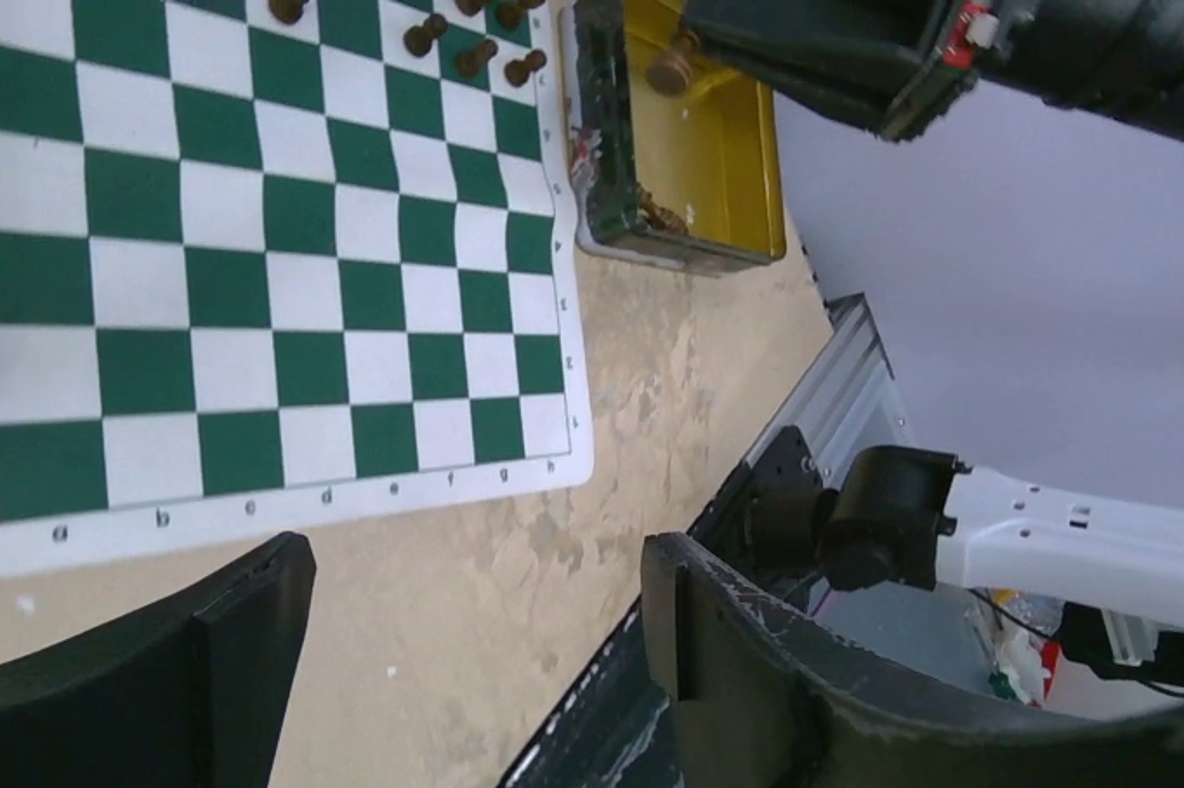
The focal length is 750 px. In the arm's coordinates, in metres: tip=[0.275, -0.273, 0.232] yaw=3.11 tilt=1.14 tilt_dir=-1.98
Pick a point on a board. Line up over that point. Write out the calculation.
Board: at (245, 212)
Going straight down, the gripper lands at: (176, 550)
Gap right in the image: about 0.015 m
Gap up in the image: about 0.154 m
Image right, in the arm's axes = (cos(yaw), sin(yaw)) = (cos(3.11), sin(3.11)) = (-1.000, 0.032)
Image up, in the arm's axes = (-sin(yaw), cos(yaw)) = (-0.032, -1.000)
Move = gap right * image right + gap up * image up = 0.015 * (-1.000, 0.032) + 0.154 * (-0.032, -1.000) = (-0.020, -0.154) m
Goal = tip + move = (0.275, -0.273) + (-0.020, -0.154) = (0.255, -0.427) m
Distance to move = sqrt((-0.020)^2 + (-0.154)^2) = 0.155 m
Lined up before the move (within 0.02 m)? 0.155 >= 0.02, so no
